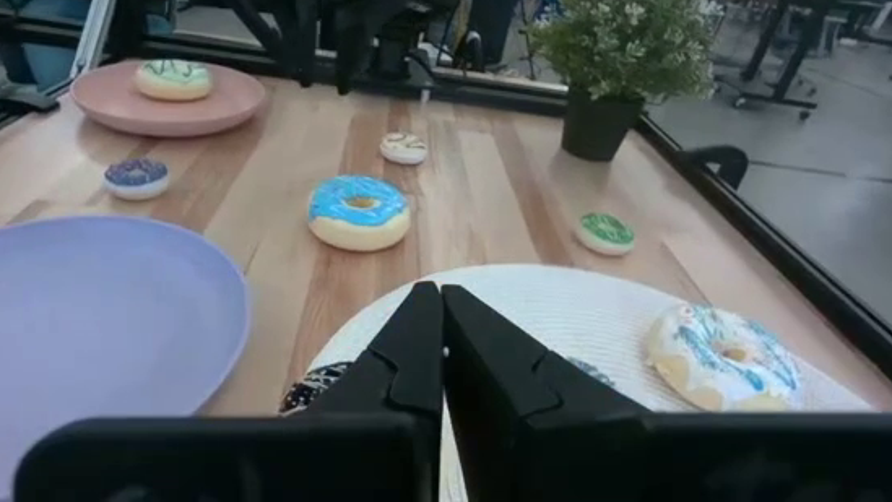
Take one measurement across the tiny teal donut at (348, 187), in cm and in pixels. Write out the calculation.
Physical size ≈ 7.5 cm
Edges: (312, 195), (407, 206)
Apparent size = √((407 - 312)² + (206 - 195)²) = 96 px
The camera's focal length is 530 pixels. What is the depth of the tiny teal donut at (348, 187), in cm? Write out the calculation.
Distance = focal length × physical size / apparent size = 530 × 7.5 / 96 = 41.4 cm
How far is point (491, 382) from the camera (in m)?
0.070
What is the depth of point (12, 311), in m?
0.298
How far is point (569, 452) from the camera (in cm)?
4.8
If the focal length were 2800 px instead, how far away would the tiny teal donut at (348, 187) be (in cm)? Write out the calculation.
Distance = focal length × physical size / apparent size = 2800 × 7.5 / 96 = 218.8 cm
